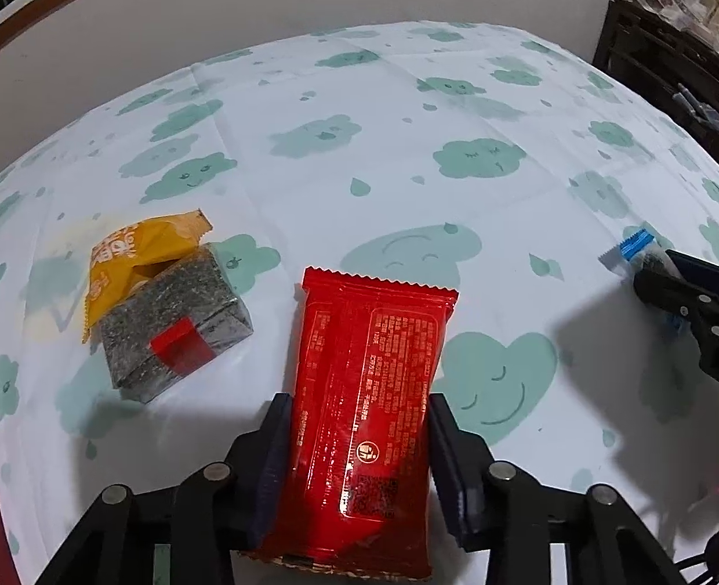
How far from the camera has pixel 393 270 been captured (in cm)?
16.2

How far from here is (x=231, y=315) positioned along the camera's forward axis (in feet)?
0.414

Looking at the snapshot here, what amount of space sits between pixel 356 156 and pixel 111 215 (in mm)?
168

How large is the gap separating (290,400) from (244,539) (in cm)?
5.4

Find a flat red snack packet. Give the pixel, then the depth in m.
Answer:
[368, 383], 0.114 m

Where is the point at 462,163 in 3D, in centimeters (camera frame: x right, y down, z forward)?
(6.5, -8.2, 21.0)

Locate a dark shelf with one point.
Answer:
(681, 75)

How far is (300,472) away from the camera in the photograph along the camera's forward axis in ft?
0.322

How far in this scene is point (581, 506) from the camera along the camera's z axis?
60 mm

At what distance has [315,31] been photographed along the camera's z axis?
918 millimetres

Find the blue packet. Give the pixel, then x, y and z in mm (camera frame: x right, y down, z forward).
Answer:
[632,252], at (149, -24, 154)

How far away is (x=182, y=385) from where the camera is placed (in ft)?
0.431

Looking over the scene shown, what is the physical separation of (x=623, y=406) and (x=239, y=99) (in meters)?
0.349

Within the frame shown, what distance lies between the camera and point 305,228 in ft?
0.582

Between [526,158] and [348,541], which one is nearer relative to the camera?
[348,541]

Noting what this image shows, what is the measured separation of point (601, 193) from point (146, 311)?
0.902 ft

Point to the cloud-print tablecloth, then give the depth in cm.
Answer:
[362,151], 21.7 cm

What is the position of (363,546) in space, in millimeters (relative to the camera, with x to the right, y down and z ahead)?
(1, 76, 87)

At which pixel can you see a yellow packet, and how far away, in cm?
[142, 255], 13.2 cm

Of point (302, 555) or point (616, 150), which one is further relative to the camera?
point (616, 150)

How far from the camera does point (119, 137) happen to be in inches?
10.13

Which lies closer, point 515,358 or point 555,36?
point 515,358
